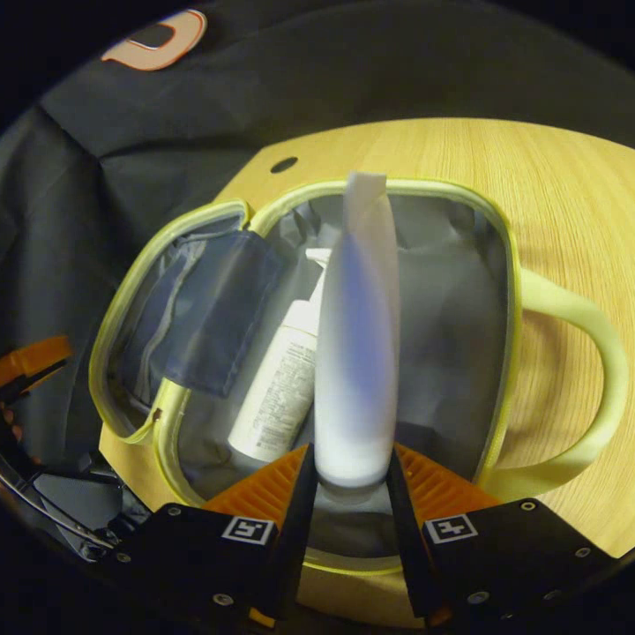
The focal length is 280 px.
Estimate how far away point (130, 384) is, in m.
0.25
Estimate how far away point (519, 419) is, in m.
0.17
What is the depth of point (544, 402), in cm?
16.4
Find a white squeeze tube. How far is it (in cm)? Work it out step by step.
Position in the image: (356, 354)
Endpoints: (320, 329), (398, 332)
Span in the image = √((398 - 320)² + (332 - 329)²) = 78 px
Real span ≈ 2.7 cm
Depth = focal length · real span / span in the image = 280 · 2.7 / 78 = 9.7 cm
